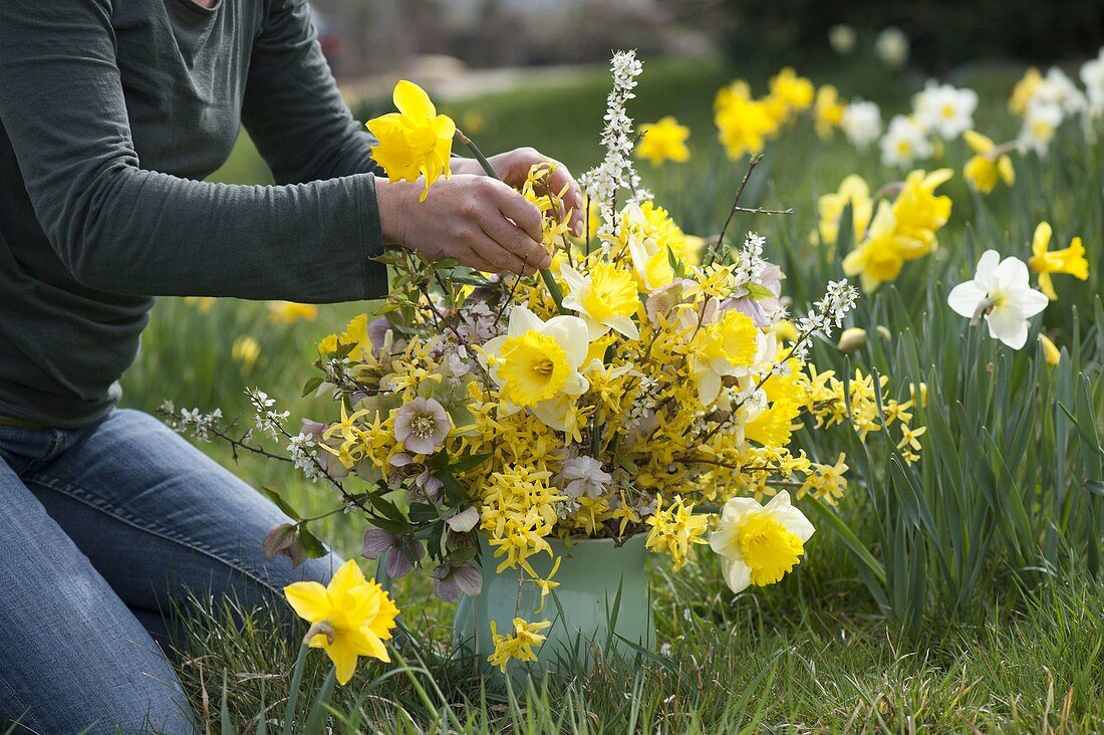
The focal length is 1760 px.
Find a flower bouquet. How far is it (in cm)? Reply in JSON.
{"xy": [573, 406], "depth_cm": 124.3}
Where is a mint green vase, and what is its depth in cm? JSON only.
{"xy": [570, 607], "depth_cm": 134.5}
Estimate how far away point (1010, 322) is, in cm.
142.6
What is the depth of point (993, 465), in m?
1.397
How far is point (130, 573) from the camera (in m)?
1.554
